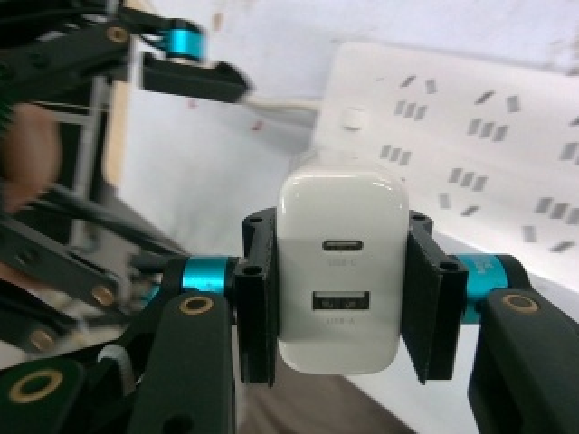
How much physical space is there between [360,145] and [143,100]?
0.312 m

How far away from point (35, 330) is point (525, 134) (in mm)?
212

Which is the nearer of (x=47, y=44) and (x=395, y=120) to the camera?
(x=47, y=44)

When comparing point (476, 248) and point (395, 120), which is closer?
point (476, 248)

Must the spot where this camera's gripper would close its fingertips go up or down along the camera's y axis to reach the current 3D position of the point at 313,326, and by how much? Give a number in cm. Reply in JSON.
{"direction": "down", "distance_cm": 2.1}

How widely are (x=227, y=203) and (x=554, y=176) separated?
256 mm

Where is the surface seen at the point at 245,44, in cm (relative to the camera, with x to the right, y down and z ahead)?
(-3.8, -14.8, 33.5)

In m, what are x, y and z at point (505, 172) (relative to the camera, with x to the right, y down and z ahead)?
(0.102, -0.021, 0.184)

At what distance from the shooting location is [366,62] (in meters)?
0.229

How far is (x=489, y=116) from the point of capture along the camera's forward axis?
187mm

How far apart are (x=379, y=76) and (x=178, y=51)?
0.403 ft

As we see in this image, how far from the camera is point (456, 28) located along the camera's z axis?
0.222 m

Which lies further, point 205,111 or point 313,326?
point 205,111

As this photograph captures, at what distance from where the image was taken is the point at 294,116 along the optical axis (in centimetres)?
30.4

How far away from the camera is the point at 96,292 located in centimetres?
12.5

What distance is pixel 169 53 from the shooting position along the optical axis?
0.479 feet

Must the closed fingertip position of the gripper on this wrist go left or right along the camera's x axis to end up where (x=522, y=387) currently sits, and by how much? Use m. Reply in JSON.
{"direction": "right", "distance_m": 0.023}

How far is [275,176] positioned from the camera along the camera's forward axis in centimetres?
31.9

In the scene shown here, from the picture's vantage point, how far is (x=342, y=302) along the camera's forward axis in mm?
96

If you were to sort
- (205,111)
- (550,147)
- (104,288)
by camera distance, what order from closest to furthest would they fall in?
(104,288), (550,147), (205,111)

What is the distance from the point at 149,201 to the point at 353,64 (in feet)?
0.987

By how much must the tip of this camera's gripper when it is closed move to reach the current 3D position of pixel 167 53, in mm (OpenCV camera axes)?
(-55, -68, 34)

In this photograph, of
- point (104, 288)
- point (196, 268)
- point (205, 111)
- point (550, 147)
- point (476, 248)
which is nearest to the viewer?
point (196, 268)

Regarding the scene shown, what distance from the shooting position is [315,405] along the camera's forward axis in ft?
1.515

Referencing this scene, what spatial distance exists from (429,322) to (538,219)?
0.128 metres

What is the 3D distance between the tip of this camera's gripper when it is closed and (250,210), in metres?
0.232

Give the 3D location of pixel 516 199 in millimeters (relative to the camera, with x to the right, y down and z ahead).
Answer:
(106, -8, 181)
